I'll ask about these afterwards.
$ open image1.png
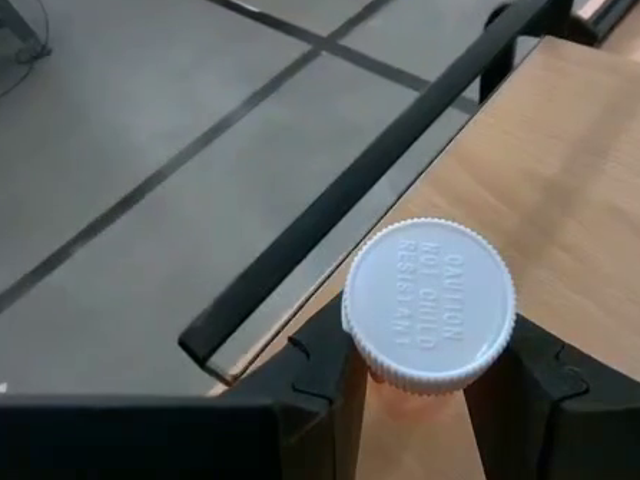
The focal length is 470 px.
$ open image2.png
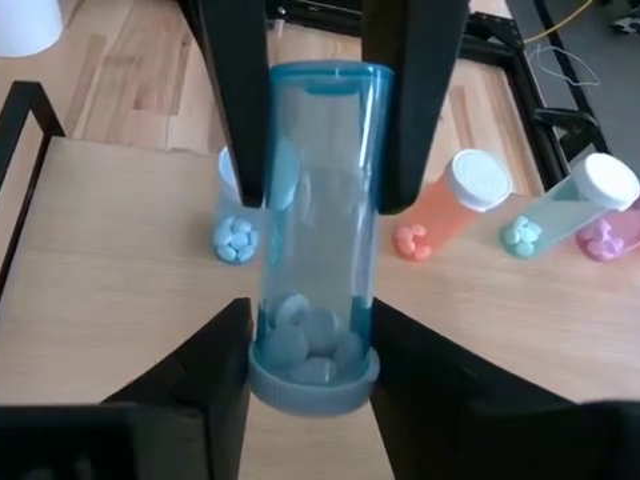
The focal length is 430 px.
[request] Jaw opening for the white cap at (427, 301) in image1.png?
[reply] about 2.8 cm
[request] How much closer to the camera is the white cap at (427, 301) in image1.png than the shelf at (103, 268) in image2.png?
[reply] 11.6 cm
